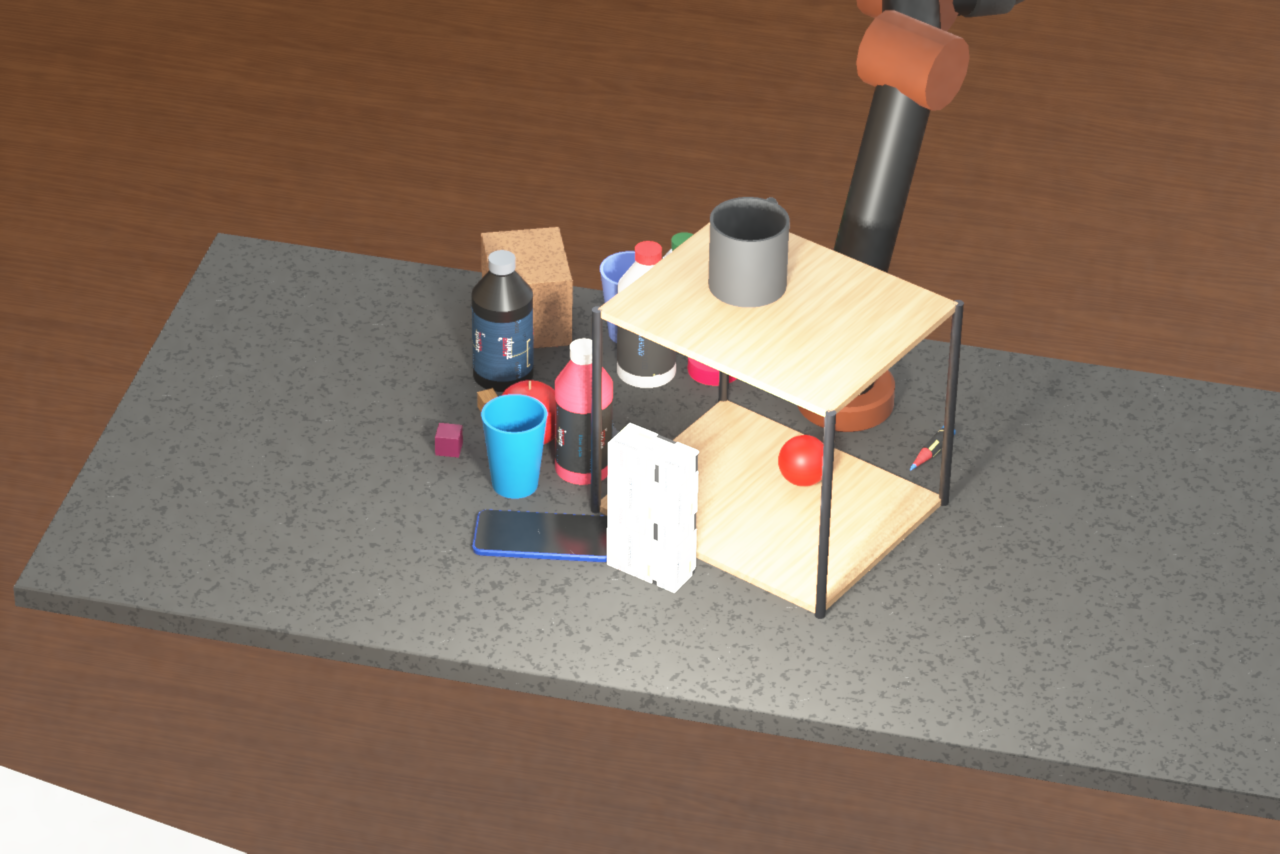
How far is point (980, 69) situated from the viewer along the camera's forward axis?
21.839 ft

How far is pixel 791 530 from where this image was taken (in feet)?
14.19

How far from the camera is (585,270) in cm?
617.8

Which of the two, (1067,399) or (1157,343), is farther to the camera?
(1157,343)

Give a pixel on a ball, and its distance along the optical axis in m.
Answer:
(801, 460), 4.349 m

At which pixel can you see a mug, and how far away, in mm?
(748, 251), 4161 mm

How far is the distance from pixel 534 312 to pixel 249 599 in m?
0.55

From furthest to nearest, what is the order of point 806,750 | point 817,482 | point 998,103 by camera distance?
point 998,103
point 806,750
point 817,482

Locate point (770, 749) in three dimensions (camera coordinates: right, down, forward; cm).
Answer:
(17.4, 42.9, 530.3)

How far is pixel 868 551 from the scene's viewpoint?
4.30 metres

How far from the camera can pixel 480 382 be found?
4.54 m

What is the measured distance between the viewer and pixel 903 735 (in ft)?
13.37

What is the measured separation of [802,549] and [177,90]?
2.56 metres

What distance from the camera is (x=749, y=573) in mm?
4266

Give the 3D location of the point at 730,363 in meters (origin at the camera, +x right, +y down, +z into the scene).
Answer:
(0.094, -0.066, 4.126)

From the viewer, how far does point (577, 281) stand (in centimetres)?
615.5

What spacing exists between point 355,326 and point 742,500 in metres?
0.55

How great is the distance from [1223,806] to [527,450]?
853 mm

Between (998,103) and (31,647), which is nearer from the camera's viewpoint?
(31,647)
